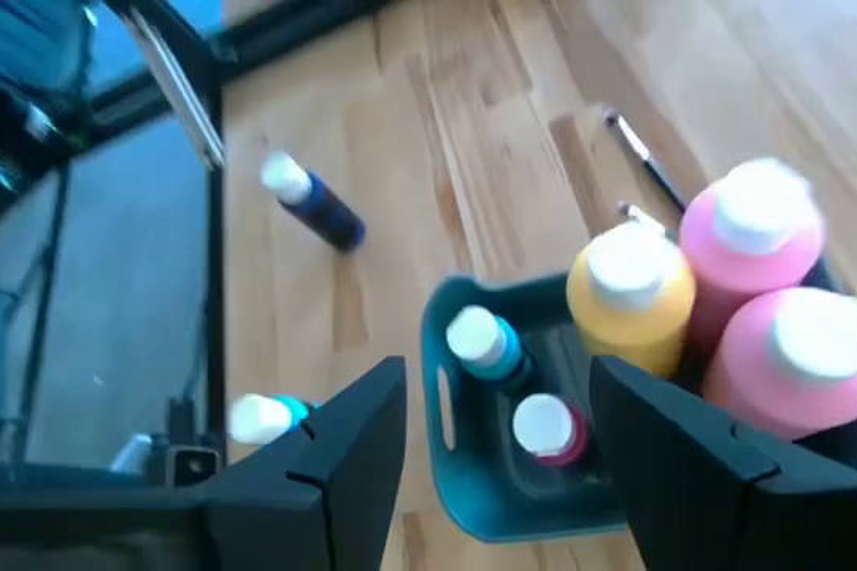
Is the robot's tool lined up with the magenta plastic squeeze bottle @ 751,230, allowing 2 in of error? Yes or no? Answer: No
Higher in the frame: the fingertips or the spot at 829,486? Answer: In the frame, the fingertips appear higher than the spot at 829,486.
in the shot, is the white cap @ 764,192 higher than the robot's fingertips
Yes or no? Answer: Yes.
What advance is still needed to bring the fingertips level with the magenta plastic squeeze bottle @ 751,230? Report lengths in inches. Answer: Close to 2.9 in.
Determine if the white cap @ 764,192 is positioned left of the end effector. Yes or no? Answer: No
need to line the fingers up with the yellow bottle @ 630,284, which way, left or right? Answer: Should be right.
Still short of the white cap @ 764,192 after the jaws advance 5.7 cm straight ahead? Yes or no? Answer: Yes
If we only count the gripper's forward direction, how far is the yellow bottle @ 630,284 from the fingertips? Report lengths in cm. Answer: It's 7.1 cm.
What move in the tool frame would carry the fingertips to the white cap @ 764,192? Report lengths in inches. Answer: The gripper should go 3.7 in right, 1.0 in up and 3.1 in forward.
